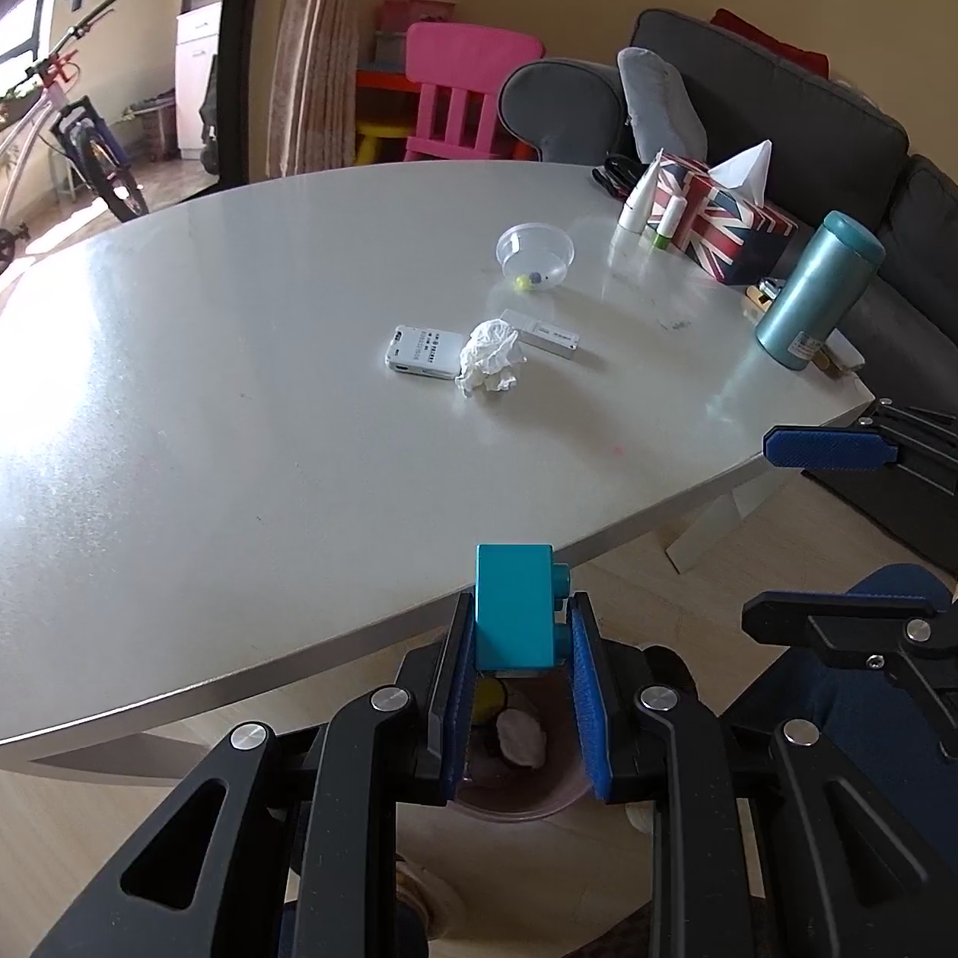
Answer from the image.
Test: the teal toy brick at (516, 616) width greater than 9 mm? Yes.
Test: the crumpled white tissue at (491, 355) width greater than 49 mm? No.
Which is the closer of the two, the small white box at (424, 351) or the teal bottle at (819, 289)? The small white box.
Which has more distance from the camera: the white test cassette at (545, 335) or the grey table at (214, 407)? The white test cassette.
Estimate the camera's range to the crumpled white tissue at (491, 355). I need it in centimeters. 26.3 cm.
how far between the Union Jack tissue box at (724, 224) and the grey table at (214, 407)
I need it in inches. 20.1 in.
